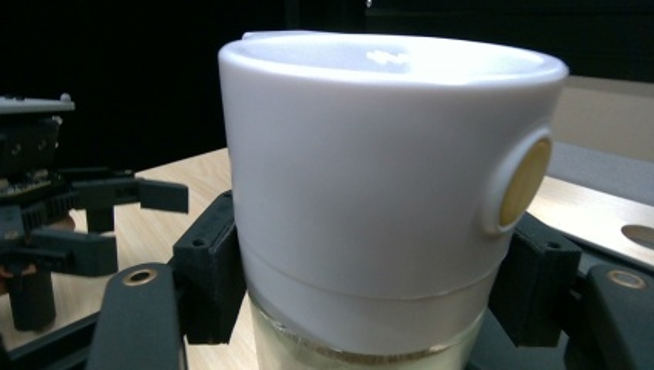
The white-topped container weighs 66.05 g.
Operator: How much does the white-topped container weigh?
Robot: The white-topped container weighs 66.05 g.
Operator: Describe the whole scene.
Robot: A round white plastic piece with a yellowish oval on its side sits on top of a clear container, between the black jaws of a gripper. Behind it is a light wood-look table, with another black gripper on the left and a panel with a hole in it on the right. The background at the top is mostly dark.
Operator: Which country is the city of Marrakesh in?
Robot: Marrakesh is in Morocco.
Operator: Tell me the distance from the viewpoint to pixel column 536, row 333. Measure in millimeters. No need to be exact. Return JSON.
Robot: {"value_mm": 75}
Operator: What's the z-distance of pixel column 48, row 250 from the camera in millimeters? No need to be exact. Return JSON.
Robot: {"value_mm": 169}
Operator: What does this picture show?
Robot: It shows a close-up of a white-topped clear container between black gripper jaws, above a light wood-look table.
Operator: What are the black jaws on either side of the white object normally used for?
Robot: They are used for gripping and holding objects.
